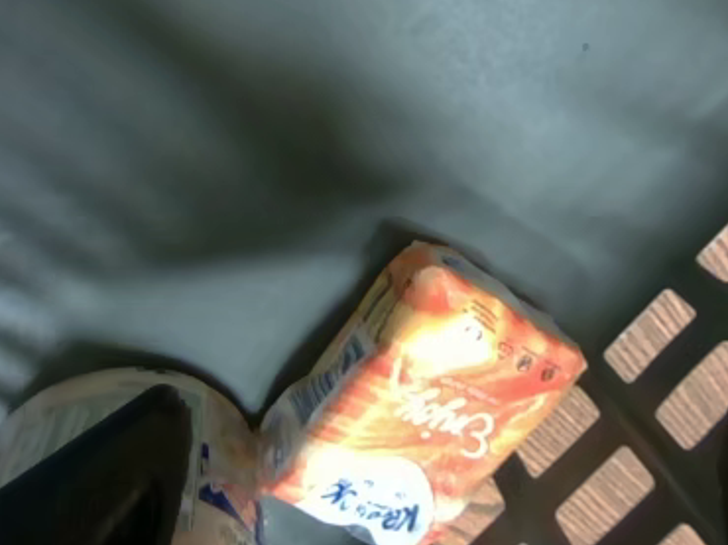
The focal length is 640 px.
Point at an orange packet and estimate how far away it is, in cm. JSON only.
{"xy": [447, 368], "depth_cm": 15.4}
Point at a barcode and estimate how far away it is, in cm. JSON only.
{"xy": [317, 388], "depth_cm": 16.3}
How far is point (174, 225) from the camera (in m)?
0.15
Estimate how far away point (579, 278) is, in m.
0.19
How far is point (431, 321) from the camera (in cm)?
15.0
